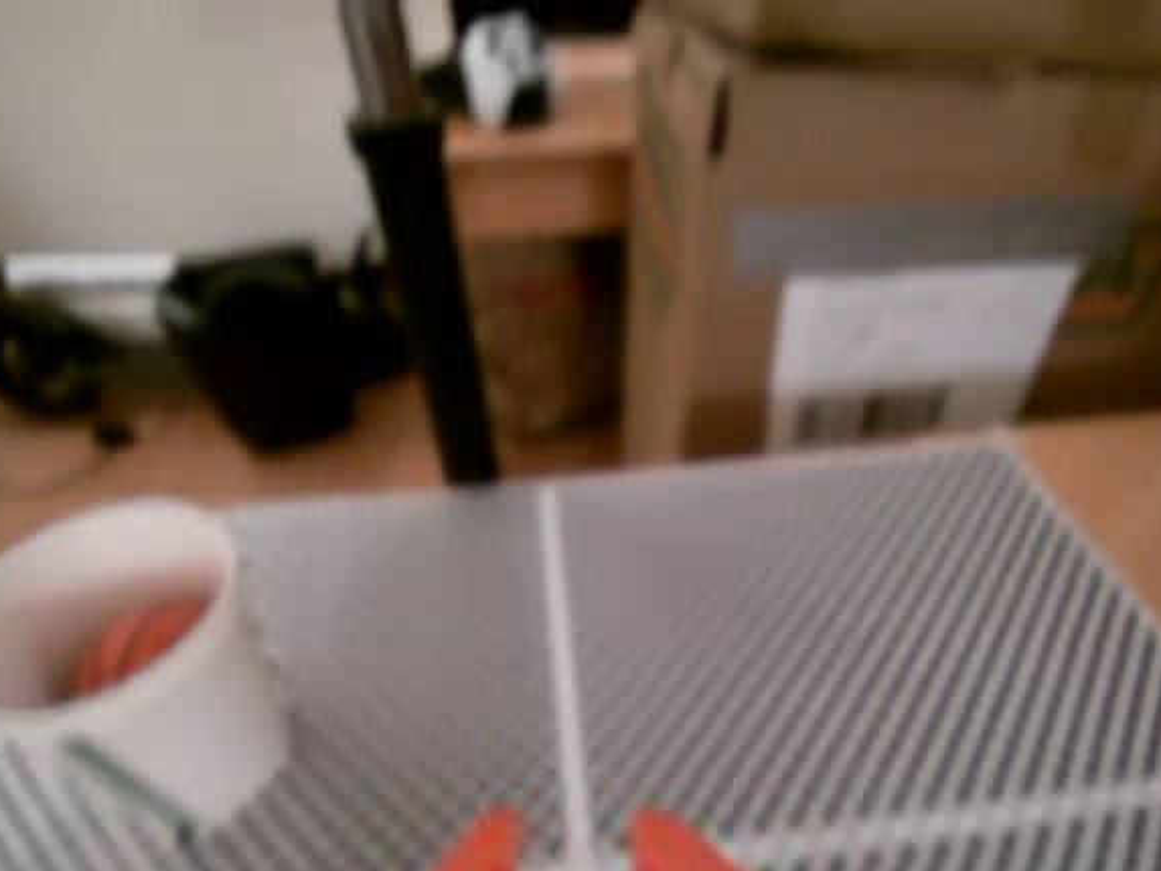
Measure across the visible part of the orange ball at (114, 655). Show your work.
Physical span ≈ 5.5 cm
Edges: (69, 692), (185, 600)
Span in the image = √((185 − 69)² + (692 − 600)²) = 148 px
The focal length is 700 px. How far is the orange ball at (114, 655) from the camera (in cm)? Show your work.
Depth = focal length × physical span / span in the image = 700 × 5.5 / 148 = 26.0 cm
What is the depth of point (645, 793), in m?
0.264
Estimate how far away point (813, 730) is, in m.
0.281
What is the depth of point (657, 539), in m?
0.356
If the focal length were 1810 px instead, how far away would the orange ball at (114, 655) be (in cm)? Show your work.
Depth = focal length × physical span / span in the image = 1810 × 5.5 / 148 = 67.3 cm
